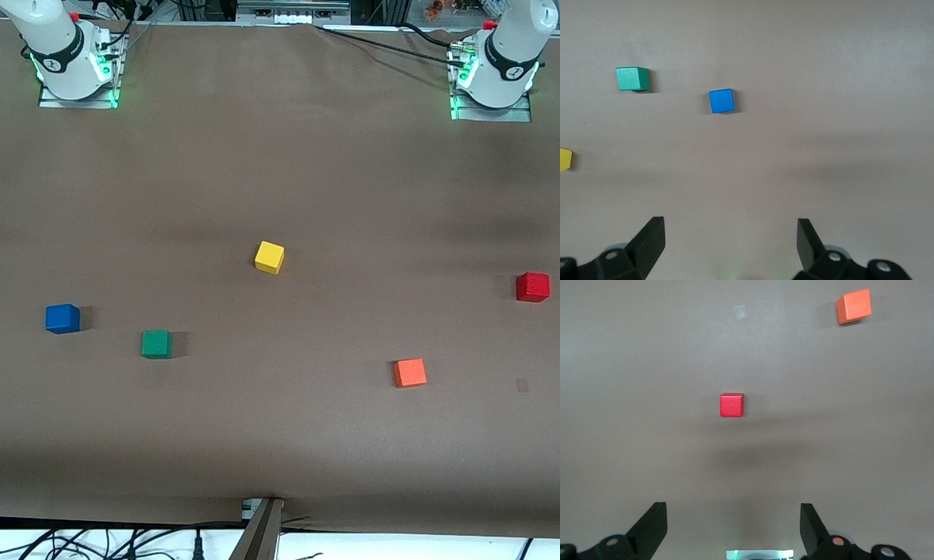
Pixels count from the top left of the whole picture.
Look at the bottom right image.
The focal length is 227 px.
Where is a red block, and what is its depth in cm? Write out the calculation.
Pixel: (732, 405)
Edges: (719, 405), (743, 405)
Size in pixels = 743 - 719 = 24 px
Actual size ~ 5.4 cm
Distance from the camera = focal length * actual size / size in pixels = 227 * 5.4 / 24 = 51.1 cm
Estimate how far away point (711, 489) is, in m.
0.613
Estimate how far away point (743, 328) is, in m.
0.514
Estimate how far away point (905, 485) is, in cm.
58.2
